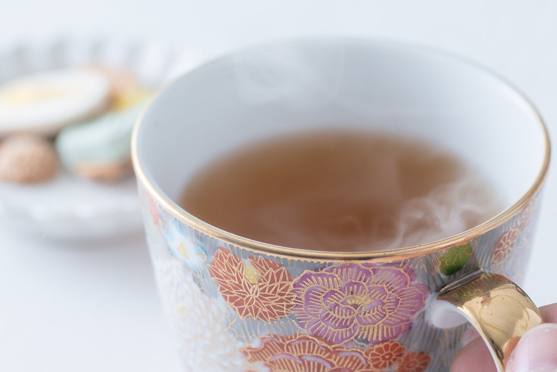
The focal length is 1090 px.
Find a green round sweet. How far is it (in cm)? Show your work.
Position in the image: (98, 139)
Edge pixels: (59, 155), (141, 110)
Span in the image = sqrt((141 - 59)^2 + (155 - 110)^2) = 94 px
Actual span ≈ 3.1 cm
Distance from the camera = focal length * actual span / span in the image = 1090 * 3.1 / 94 = 35.9 cm
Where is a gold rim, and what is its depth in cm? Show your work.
Position in the image: (350, 255)
Edge pixels: (159, 204), (544, 177)
Span in the image = sqrt((544 - 159)^2 + (204 - 177)^2) = 386 px
Actual span ≈ 7.5 cm
Distance from the camera = focal length * actual span / span in the image = 1090 * 7.5 / 386 = 21.2 cm
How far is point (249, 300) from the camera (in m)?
0.22
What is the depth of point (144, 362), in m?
0.29
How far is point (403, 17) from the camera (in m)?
0.46
